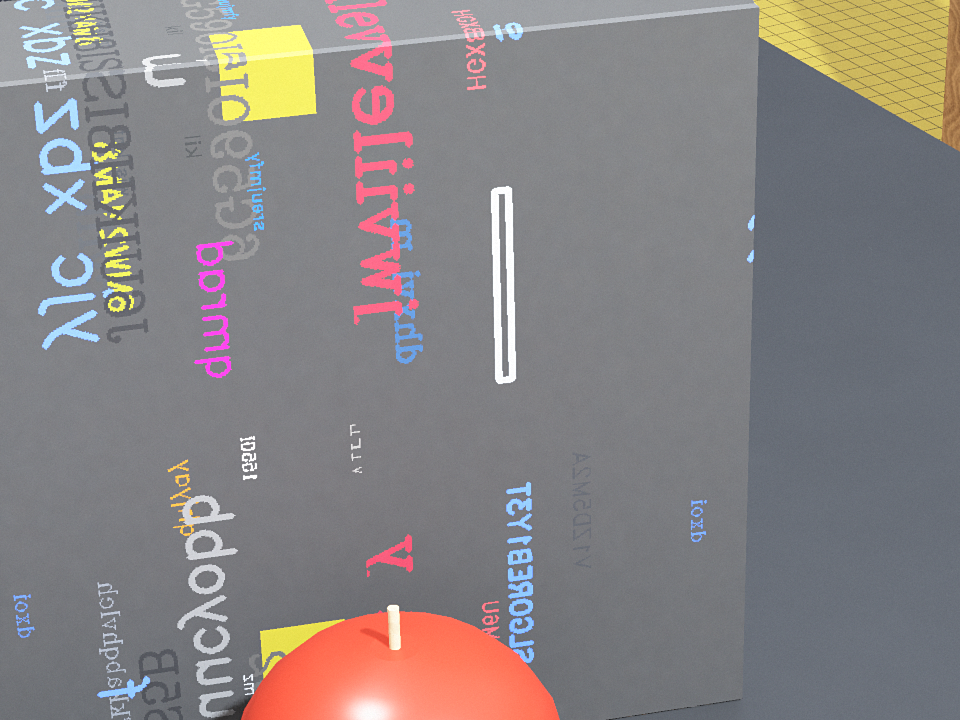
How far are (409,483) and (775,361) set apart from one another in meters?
0.245

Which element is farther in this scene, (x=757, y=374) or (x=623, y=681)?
(x=757, y=374)

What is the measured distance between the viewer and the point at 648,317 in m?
0.649

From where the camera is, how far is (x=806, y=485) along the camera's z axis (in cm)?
80.2

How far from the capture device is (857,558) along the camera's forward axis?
2.513 feet

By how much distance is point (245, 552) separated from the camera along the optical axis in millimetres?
653

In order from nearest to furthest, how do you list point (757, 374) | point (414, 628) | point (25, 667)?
point (414, 628) → point (25, 667) → point (757, 374)

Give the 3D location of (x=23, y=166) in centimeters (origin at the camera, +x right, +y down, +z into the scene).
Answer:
(-9.9, -4.2, 59.6)

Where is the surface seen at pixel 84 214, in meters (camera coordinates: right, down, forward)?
(-0.087, -0.032, 0.604)

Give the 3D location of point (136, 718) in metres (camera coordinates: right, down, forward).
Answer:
(-0.083, 0.087, 0.667)

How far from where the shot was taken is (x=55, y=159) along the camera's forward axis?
1.959 feet

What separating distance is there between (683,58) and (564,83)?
0.091ft

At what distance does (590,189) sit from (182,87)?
9.8 centimetres

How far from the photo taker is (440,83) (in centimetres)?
61.0

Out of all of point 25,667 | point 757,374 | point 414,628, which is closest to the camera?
point 414,628

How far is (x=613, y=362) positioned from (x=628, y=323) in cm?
1.1

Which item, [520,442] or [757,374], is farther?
[757,374]

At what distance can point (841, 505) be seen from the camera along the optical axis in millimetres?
792

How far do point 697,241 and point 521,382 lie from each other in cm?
5.3

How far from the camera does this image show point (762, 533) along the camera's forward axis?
779mm

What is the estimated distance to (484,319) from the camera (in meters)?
0.639

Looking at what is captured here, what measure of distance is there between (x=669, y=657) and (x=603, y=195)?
0.429ft
